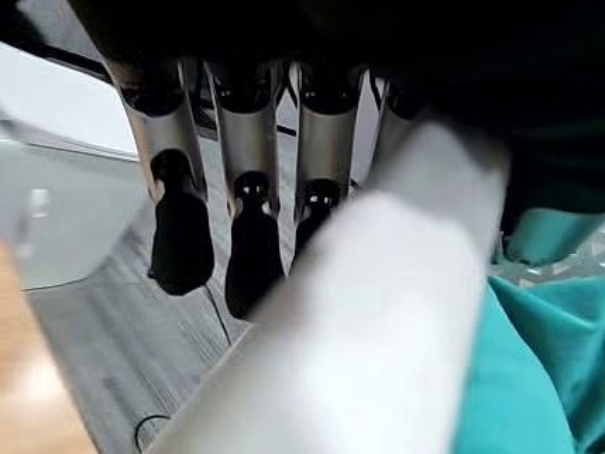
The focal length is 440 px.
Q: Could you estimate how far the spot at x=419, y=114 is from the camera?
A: approx. 73 millimeters
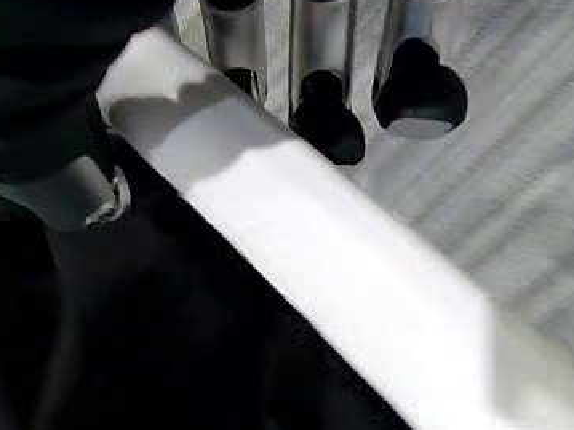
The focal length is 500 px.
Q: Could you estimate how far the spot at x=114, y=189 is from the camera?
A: approx. 99 millimeters
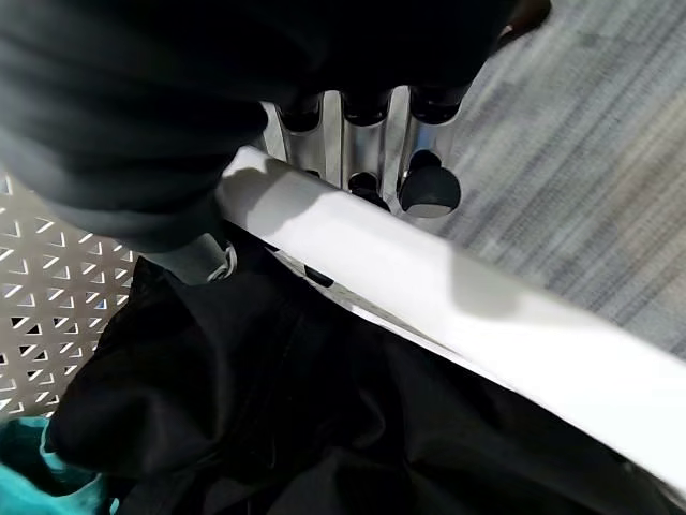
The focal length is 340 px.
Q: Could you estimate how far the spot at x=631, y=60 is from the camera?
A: approx. 610 millimeters
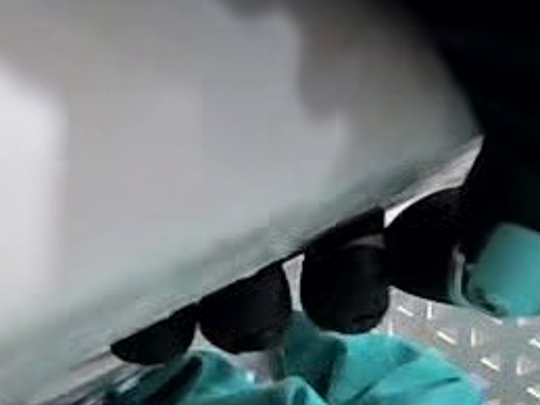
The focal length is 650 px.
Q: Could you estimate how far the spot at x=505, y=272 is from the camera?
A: approx. 89 millimeters
